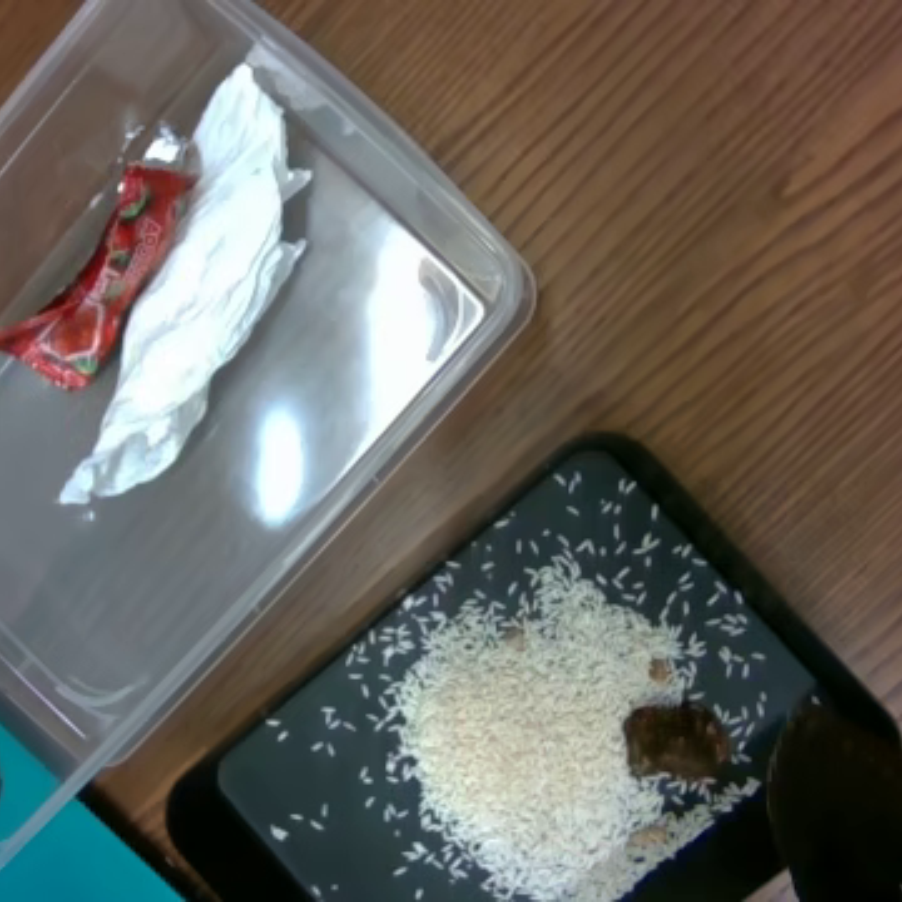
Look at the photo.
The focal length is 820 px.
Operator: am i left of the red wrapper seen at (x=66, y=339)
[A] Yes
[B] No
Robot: B
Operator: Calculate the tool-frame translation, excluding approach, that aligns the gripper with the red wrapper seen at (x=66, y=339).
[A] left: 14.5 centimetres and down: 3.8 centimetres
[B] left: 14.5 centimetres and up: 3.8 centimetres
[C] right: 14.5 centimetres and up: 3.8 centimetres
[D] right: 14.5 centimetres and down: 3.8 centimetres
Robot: A
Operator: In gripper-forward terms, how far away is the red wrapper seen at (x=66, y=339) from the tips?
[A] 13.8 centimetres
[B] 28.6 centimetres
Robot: B
